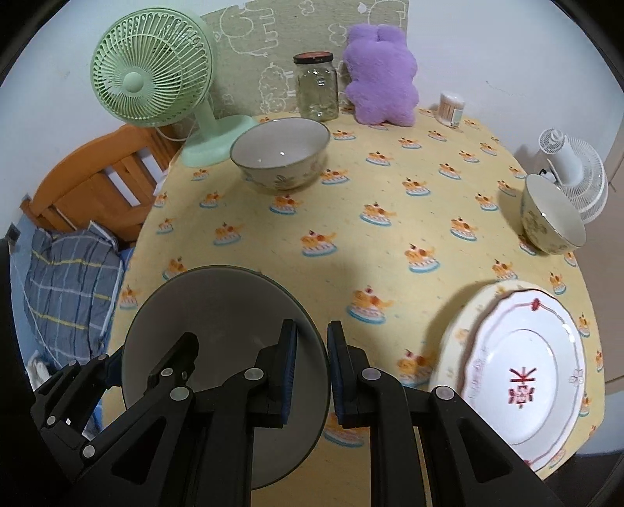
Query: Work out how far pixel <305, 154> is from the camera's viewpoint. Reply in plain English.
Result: 306mm or so.
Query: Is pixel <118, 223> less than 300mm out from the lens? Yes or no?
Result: No.
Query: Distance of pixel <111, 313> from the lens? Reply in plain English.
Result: Roughly 579mm from the viewpoint.
